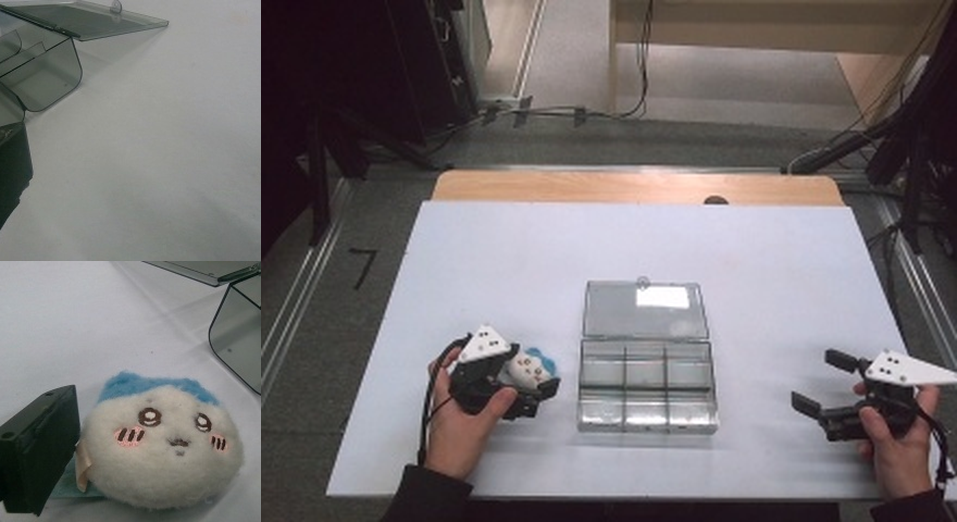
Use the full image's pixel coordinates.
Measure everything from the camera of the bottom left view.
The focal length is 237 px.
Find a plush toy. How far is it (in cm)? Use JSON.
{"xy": [161, 449], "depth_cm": 8.0}
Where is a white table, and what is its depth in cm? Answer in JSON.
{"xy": [12, 326], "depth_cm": 13.4}
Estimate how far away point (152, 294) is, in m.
0.177
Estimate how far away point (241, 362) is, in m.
0.156
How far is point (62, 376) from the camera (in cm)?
12.3
